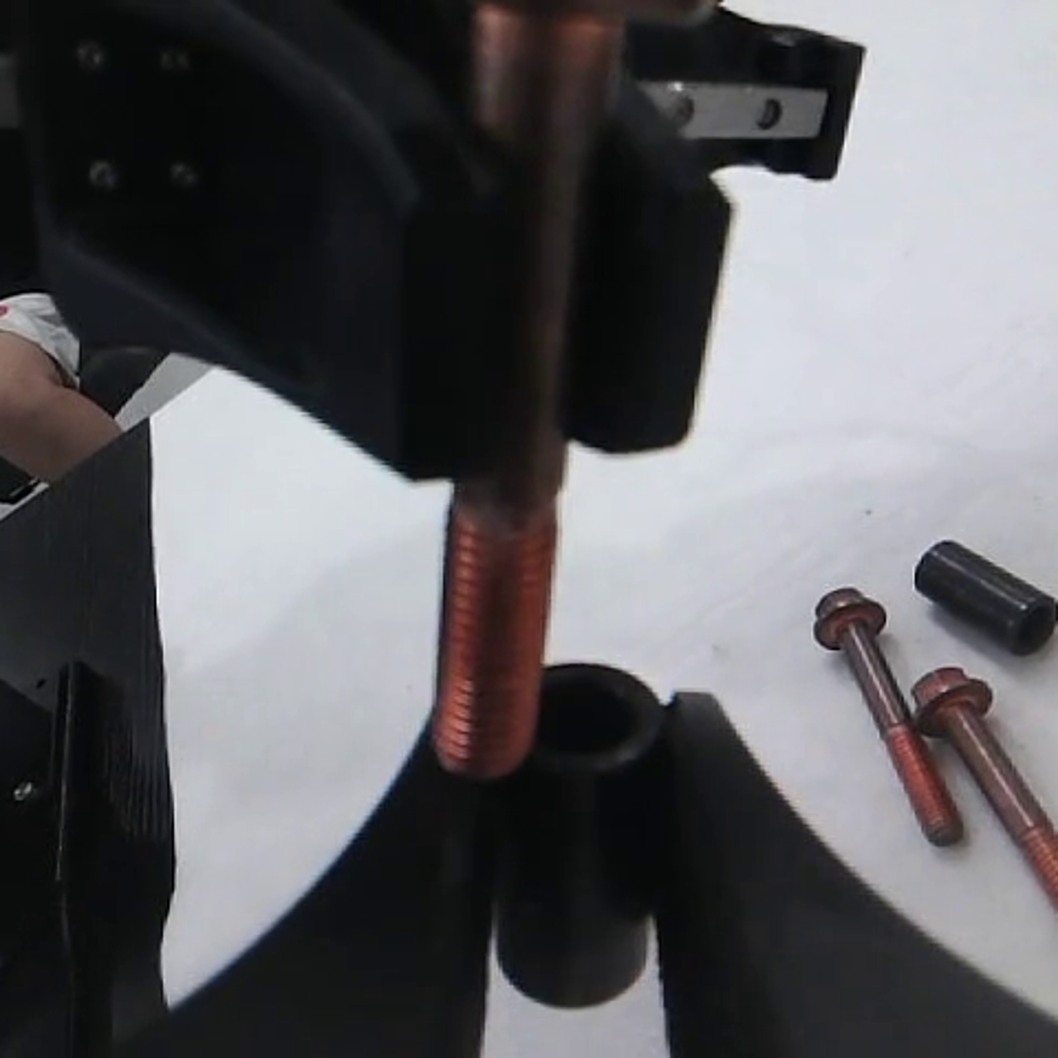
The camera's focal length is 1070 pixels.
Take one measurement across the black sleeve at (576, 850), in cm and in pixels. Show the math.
Actual size ≈ 3.7 cm
Endpoints: (566, 1008), (590, 663)
Apparent size = √((590 - 566)² + (1008 - 663)²) = 346 px
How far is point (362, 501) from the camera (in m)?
0.486
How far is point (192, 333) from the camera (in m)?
0.086
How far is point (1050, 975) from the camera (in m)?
0.232
